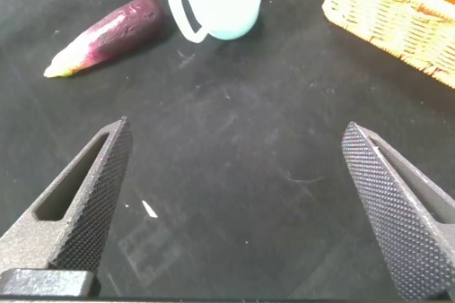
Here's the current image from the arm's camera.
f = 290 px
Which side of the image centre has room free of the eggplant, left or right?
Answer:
Right.
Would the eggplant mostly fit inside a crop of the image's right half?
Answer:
No.
